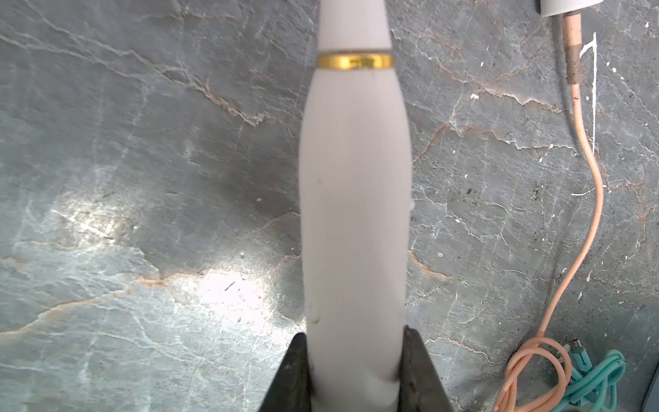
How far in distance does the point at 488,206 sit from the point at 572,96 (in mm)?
66

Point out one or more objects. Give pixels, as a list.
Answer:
- white electric toothbrush (355, 195)

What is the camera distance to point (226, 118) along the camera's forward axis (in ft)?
0.390

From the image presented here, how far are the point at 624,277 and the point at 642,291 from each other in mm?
32

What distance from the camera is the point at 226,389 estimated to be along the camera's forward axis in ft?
0.491

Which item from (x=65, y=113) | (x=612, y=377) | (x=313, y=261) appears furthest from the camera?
(x=612, y=377)

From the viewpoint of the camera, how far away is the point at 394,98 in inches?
2.19

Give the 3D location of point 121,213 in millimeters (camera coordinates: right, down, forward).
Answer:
(-70, 2, 118)

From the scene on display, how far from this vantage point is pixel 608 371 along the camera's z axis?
0.705 feet

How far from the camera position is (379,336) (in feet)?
0.231

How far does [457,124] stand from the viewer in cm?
14.9

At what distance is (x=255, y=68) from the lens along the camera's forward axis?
117mm

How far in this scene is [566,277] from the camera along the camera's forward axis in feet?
0.631

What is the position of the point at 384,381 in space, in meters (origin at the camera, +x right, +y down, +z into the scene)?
(0.012, 0.036, 0.075)

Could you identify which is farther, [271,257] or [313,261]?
[271,257]

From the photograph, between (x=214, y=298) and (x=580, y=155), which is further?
(x=580, y=155)

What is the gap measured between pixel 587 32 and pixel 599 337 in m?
0.204

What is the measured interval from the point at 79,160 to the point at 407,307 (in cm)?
14.7
